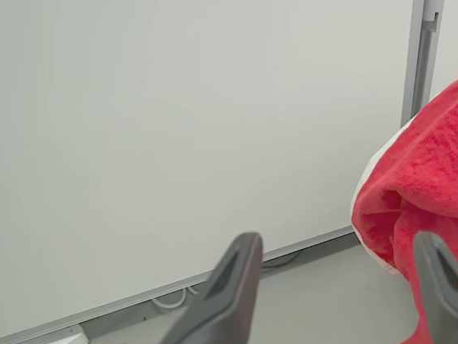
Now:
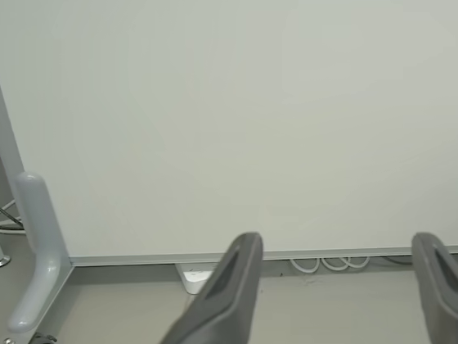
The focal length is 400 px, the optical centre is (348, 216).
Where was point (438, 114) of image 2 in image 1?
[258, 113]
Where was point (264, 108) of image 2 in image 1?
[53, 149]
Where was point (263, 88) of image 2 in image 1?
[44, 127]
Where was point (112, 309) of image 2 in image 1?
out of view
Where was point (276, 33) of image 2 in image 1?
[38, 62]
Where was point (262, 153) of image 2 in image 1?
[69, 198]
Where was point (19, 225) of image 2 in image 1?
out of view
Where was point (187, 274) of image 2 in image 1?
out of view
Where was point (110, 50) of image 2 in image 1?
out of view
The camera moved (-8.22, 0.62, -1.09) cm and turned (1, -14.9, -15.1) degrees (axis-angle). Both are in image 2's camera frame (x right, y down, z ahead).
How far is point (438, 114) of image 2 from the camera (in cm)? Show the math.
Match in image 1: (258, 113)
Lens distortion: small
With the camera's turn undone = (258, 113) rotated by (-1, 14.9, 15.1) degrees = (391, 116)
Parallax in x = 391 - 438 = -47 px
Pixels from centre = 391 - 348 = 43 px
Depth = (focal length × move right - pixels from centre × move ahead) / parallax = (400 × (-8.22) - 43 × (-1.09)) / (-47) = (-3288 - (-46.87)) / (-47) = -3241.13 / (-47) = 69.0 cm
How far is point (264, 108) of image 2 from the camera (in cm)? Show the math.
Match in image 1: (53, 149)
Lens distortion: too large to triangulate
Depth ≈ 61.7 cm
